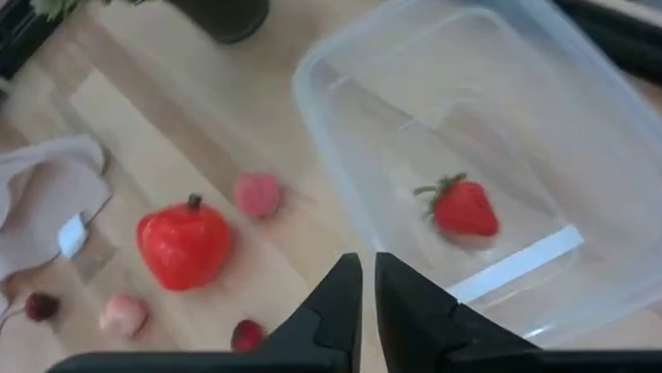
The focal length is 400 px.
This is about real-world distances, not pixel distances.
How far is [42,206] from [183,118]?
0.502 ft

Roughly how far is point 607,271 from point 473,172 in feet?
0.295

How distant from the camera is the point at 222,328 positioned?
26.7 cm

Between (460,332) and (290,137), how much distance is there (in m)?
0.253

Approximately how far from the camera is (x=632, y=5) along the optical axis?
9.86 inches

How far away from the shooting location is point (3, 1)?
0.489m

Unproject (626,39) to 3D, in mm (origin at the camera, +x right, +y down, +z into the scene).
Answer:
(177, -88, 239)

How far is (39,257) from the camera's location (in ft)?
1.094

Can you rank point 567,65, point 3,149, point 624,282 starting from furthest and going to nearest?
point 3,149, point 567,65, point 624,282

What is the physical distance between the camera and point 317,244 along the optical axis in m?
0.267

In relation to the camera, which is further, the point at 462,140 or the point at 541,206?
the point at 462,140

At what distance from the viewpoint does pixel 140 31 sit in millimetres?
401

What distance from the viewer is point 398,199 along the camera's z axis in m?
0.259

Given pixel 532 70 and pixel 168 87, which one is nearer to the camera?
pixel 532 70

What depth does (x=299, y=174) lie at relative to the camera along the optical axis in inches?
11.38

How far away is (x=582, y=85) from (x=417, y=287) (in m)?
0.233

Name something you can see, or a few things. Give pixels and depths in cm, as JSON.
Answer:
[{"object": "red pepper", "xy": [183, 243], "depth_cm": 24.5}]

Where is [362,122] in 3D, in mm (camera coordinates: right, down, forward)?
(23, -46, 287)
